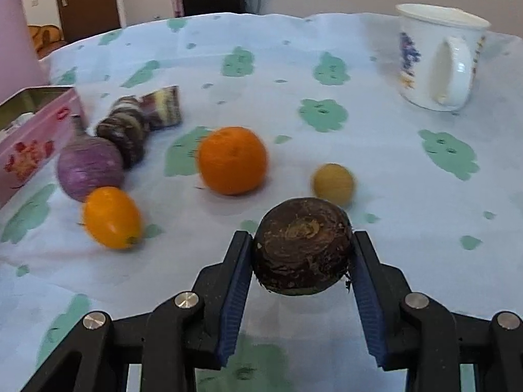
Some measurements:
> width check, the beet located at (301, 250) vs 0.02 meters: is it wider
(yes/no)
Yes
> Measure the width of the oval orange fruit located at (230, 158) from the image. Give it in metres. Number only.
0.044
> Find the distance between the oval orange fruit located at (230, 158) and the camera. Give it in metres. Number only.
0.186
